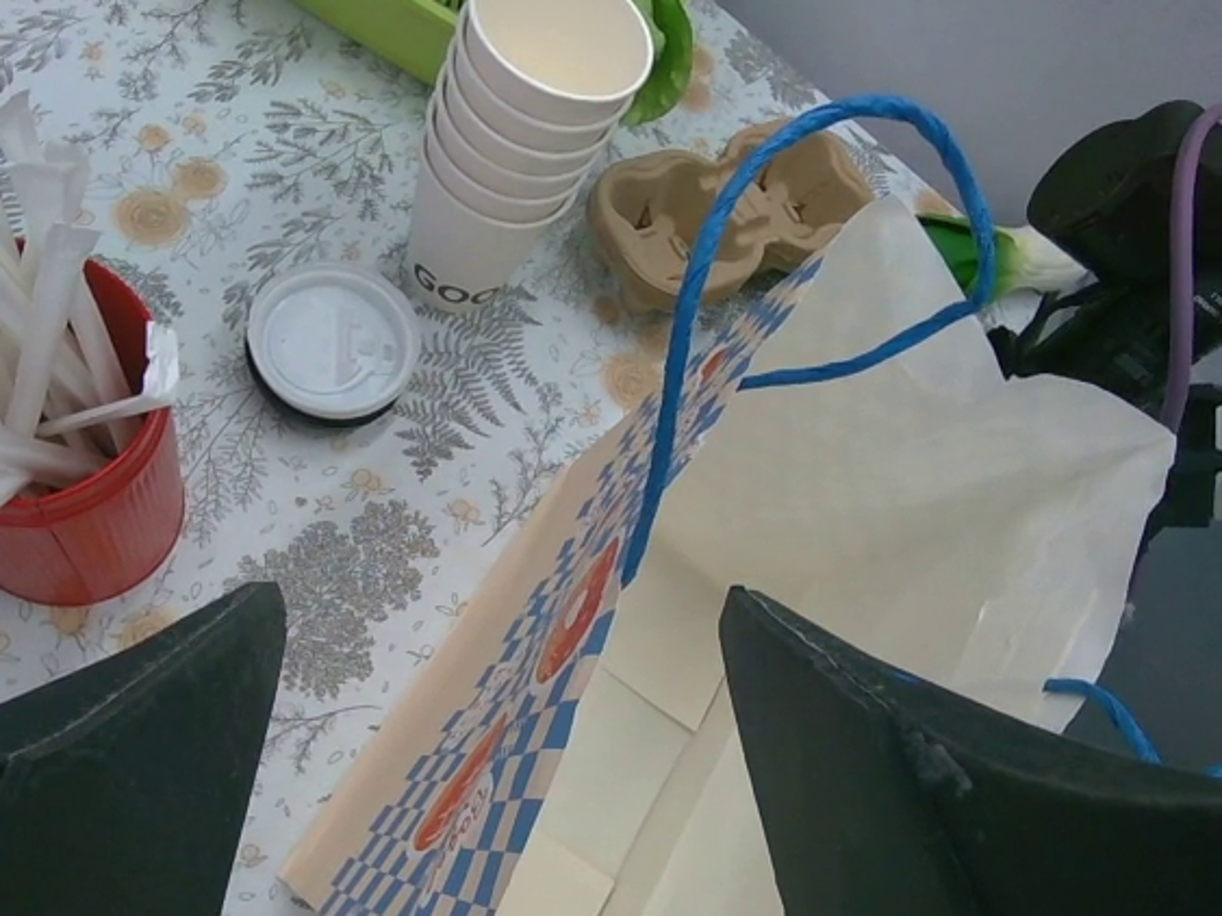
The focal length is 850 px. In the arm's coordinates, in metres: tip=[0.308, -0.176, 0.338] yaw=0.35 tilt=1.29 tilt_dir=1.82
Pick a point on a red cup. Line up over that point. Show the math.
Red cup: pixel (77, 548)
Going straight down, the gripper lands at: (316, 767)
Error right in the picture ≈ -0.111 m
Error up in the picture ≈ 0.071 m
Picture right, in the arm's axes = (cos(yaw), sin(yaw)) = (cos(0.35), sin(0.35)) = (0.939, 0.343)
Picture up, in the arm's axes = (-sin(yaw), cos(yaw)) = (-0.343, 0.939)
Move = error right × picture right + error up × picture up = -0.111 × (0.939, 0.343) + 0.071 × (-0.343, 0.939) = (-0.129, 0.029) m
Target = tip + move = (0.308, -0.176) + (-0.129, 0.029) = (0.179, -0.147) m
Length of the move = √((-0.129)² + 0.029²) = 0.132 m
Lined up before moving (within 0.02 m)? 0.132 ≥ 0.02, so no
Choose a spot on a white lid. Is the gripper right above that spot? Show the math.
White lid: pixel (333, 326)
Going straight down, the gripper lands at: (316, 767)
Error right in the picture ≈ -0.015 m
Error up in the picture ≈ 0.232 m
Picture right, in the arm's axes = (cos(yaw), sin(yaw)) = (cos(0.35), sin(0.35)) = (0.939, 0.343)
Picture up, in the arm's axes = (-sin(yaw), cos(yaw)) = (-0.343, 0.939)
Move = error right × picture right + error up × picture up = -0.015 × (0.939, 0.343) + 0.232 × (-0.343, 0.939) = (-0.094, 0.213) m
Target = tip + move = (0.308, -0.176) + (-0.094, 0.213) = (0.214, 0.037) m
Length of the move = √((-0.094)² + 0.213²) = 0.233 m
Lined up (within 0.02 m)? 0.233 ≥ 0.02, so no
